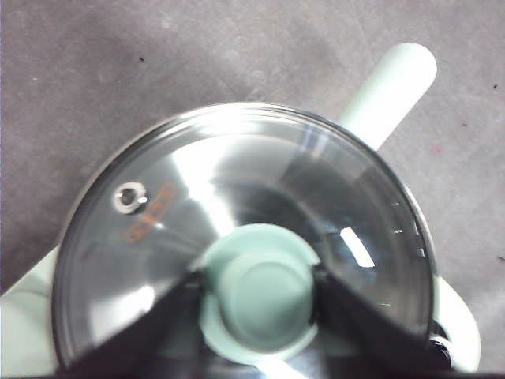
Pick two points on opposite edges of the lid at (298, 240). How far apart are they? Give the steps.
Physical size: about 15.3 cm
Edge pixels: (63, 240), (428, 240)
Size in pixels = 428 - 63 = 365 px
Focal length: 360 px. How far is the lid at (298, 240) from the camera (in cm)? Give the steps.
Distance from the camera = focal length * physical size / size in pixels = 360 * 15.3 / 365 = 15.1 cm
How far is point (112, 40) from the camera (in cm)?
30.4
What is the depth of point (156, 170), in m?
0.150
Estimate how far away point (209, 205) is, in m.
0.155
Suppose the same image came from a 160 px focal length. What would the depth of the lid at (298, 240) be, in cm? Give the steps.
Distance from the camera = focal length * physical size / size in pixels = 160 * 15.3 / 365 = 6.7 cm
